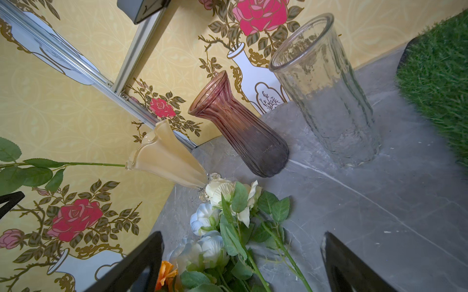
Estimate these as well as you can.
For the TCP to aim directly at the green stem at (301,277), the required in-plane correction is 8.2 centimetres to the right and 15.7 centimetres down.
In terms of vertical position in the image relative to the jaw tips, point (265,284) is further down.
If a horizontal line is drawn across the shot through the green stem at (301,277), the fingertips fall above it.
